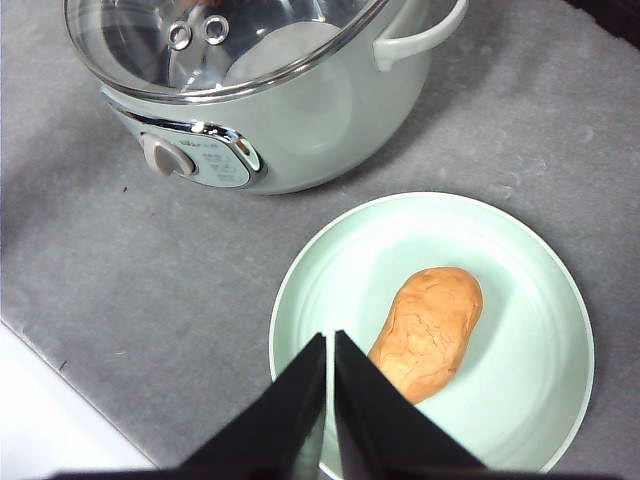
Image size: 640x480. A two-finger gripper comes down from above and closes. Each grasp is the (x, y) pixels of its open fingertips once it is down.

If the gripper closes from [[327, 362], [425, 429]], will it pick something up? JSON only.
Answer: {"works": false, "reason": "slips"}

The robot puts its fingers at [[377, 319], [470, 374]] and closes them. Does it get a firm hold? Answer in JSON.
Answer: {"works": true}

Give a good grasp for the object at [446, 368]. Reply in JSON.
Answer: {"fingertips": [[379, 303], [484, 358]]}

